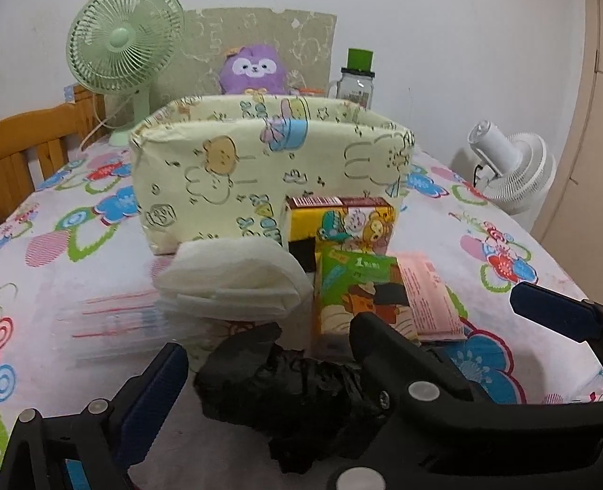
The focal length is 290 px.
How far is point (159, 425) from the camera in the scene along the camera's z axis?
0.076m

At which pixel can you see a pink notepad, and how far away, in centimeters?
(428, 298), 18.0 centimeters

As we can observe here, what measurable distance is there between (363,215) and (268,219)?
6.6cm

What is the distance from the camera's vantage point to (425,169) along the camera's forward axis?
433 millimetres

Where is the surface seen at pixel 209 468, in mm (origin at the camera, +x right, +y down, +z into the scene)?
(-40, 96, 93)

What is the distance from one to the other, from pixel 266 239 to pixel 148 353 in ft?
0.351

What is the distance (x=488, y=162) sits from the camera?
2.190 ft

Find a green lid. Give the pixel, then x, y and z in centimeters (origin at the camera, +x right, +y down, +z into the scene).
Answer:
(360, 60), at (11.8, -37.8, 49.8)

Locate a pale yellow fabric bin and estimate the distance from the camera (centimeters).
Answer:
(272, 170), 18.0 centimeters

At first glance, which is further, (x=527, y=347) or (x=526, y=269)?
(x=526, y=269)

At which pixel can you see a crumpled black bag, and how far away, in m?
(291,386), 0.097 m

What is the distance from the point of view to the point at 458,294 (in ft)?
0.653

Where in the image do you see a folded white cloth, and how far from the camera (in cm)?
[229,279], 12.7 cm

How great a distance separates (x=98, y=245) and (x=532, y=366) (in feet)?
1.178

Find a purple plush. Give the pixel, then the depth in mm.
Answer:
(253,69), 509 mm

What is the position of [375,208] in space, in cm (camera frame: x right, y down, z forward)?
(4.9, -2.5, 18.8)

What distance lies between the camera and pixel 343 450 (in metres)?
0.097

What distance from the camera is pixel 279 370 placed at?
10.2cm

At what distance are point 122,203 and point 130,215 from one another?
0.034 m

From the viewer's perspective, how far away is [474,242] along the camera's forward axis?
26.2 centimetres

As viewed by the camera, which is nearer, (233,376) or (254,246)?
(233,376)

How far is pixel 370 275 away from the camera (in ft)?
0.557

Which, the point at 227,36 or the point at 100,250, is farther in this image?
the point at 227,36
